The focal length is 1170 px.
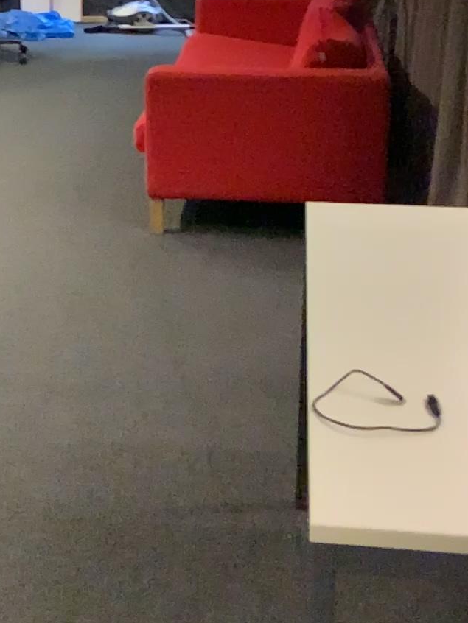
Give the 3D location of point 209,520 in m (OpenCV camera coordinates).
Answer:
(-0.06, 0.46, 2.73)

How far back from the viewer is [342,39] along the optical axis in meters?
4.30

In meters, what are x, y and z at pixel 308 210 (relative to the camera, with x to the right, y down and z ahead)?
(0.16, -0.21, 2.47)

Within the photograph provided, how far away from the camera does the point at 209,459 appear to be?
297 cm

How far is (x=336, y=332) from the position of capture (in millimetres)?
1927

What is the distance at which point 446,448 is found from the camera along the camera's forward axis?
1595 mm

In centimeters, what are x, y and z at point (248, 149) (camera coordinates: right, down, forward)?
(5, -59, 429)

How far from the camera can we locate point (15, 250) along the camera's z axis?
13.8 ft

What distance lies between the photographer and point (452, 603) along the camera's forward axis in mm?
2466

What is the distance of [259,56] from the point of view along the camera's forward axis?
4372mm

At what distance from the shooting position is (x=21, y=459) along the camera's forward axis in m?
2.94

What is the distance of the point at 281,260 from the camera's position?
13.9ft
